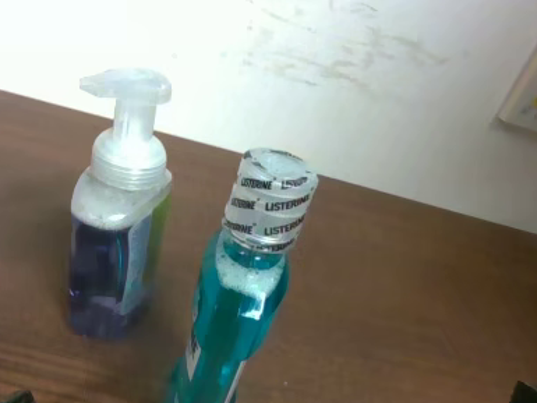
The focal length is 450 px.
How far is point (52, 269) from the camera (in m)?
0.34
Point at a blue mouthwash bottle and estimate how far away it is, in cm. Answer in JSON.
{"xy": [243, 274], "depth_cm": 18.5}
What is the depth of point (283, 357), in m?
0.34
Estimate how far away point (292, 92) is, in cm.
57.1
